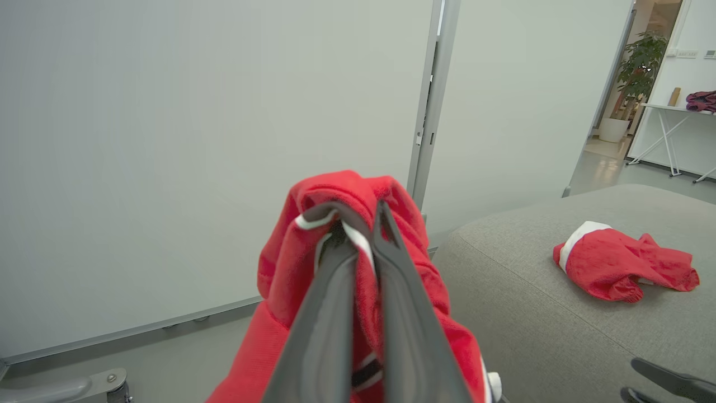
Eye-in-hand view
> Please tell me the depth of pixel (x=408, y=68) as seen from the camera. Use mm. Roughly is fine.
681 mm
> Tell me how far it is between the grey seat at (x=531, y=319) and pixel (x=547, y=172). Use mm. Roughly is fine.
978 mm
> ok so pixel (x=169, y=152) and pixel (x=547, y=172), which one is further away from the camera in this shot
Pixel (x=547, y=172)
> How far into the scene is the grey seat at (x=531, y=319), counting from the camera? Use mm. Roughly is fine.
438 mm
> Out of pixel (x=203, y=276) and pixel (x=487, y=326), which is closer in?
Pixel (x=487, y=326)
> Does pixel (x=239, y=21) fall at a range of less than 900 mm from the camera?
Yes
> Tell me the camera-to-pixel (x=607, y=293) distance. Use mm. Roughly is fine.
387 mm
